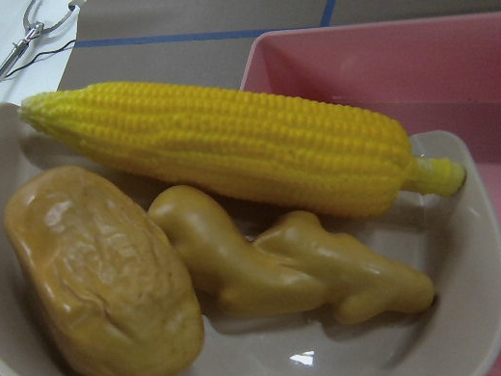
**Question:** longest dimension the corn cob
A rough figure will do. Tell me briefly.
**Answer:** It comes to about 0.20m.

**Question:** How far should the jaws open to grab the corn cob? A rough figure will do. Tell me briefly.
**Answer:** Around 0.04m across.

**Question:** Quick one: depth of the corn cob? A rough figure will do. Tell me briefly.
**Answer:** It's about 0.18m away.

